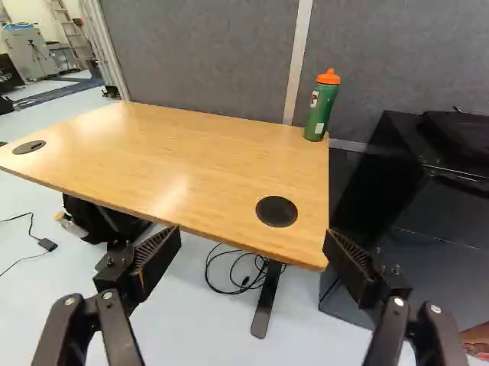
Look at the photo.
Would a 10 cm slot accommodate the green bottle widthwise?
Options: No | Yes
Yes

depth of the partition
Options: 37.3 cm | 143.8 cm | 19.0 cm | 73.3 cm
73.3 cm

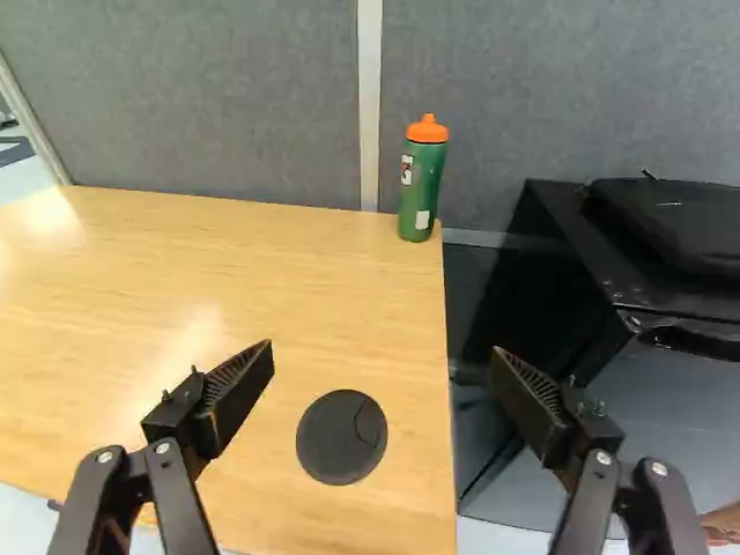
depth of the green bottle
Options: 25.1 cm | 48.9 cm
48.9 cm

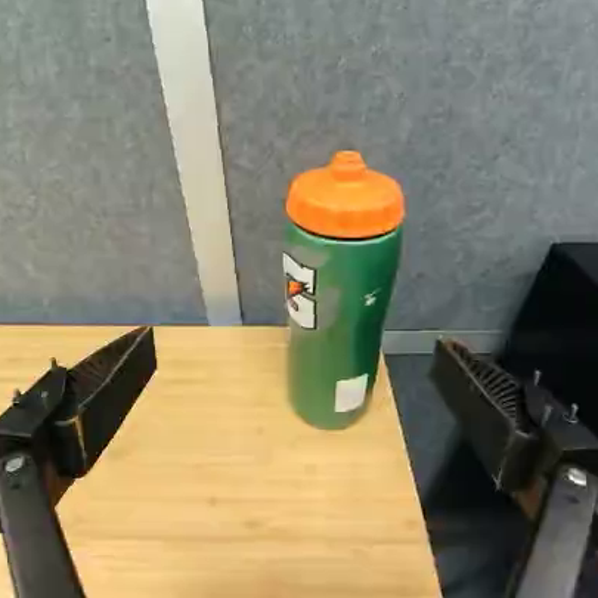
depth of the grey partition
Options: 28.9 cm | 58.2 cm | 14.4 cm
28.9 cm

